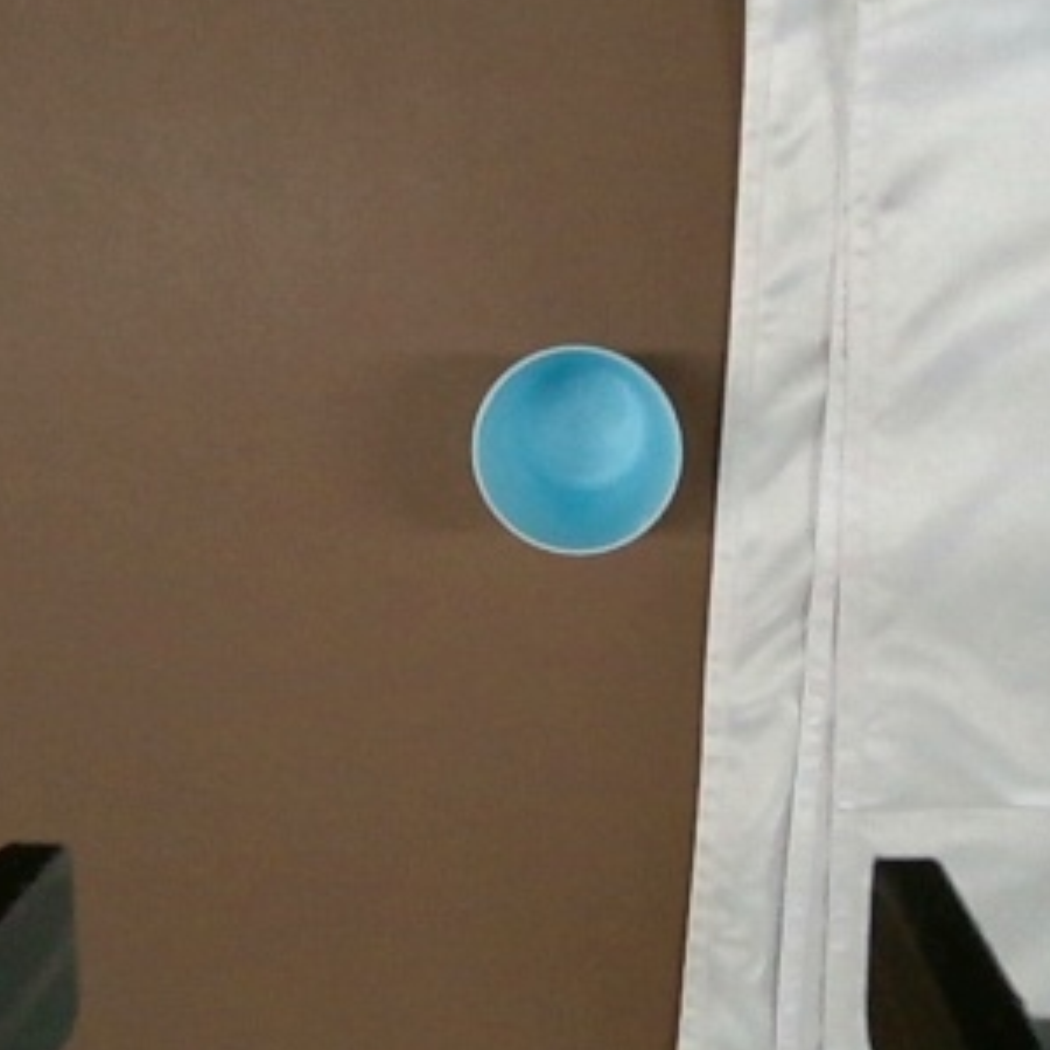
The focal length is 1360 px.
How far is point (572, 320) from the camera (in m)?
0.572
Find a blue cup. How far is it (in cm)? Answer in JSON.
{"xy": [575, 435], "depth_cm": 55.6}
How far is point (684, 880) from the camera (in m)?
0.589
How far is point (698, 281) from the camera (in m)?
0.568
